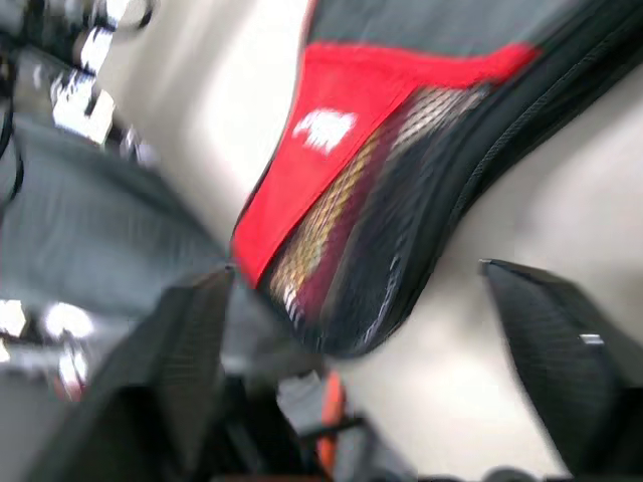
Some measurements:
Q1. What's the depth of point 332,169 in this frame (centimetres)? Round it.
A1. Looks like 18 centimetres.

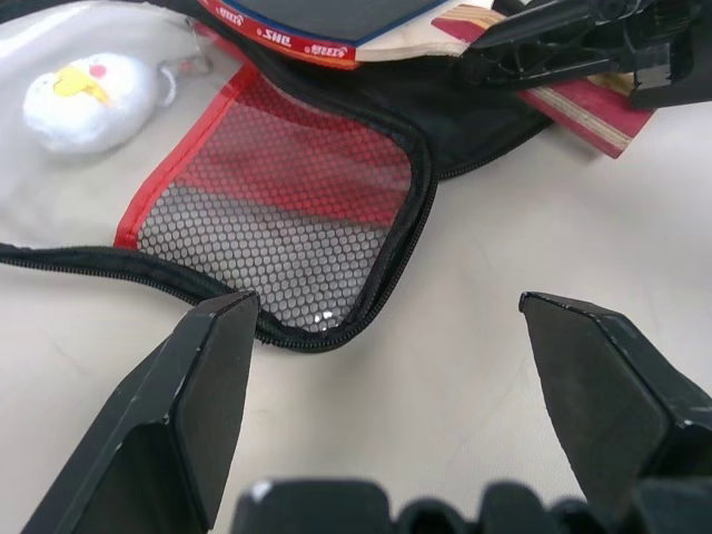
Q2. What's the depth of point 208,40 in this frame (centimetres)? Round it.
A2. Looks like 21 centimetres.

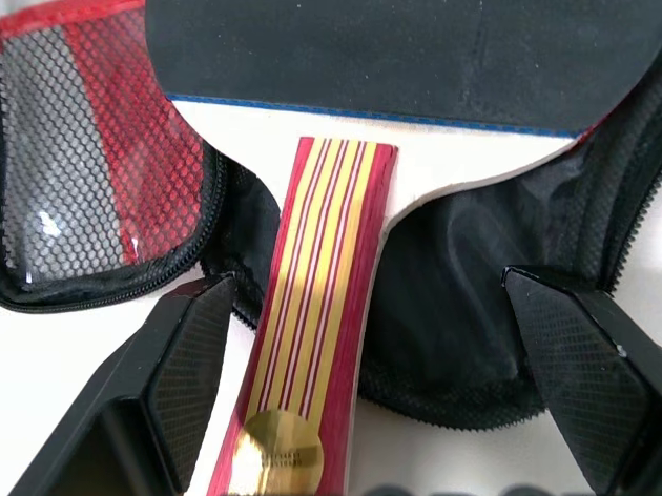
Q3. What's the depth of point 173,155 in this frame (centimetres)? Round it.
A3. Looks like 14 centimetres.

